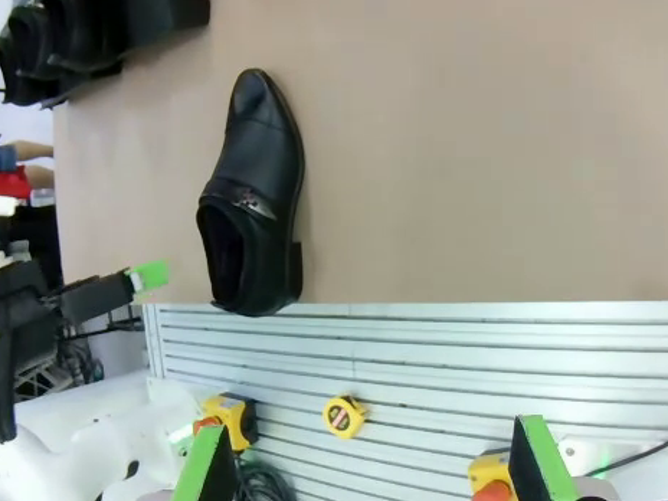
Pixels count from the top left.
How far away from the viewer does the spot at (118, 398) sit? Tell me briefly.
191.3 centimetres from the camera.
Tell me the distance from the viewpoint to the spot at (69, 7). Tell me briefly.
57.9 centimetres from the camera.
Tell me the distance between the camera and the spot at (102, 249). Tell me briefly.
Around 85.1 centimetres.
camera distance: the spot at (467, 320) less than the spot at (518, 255)?
No
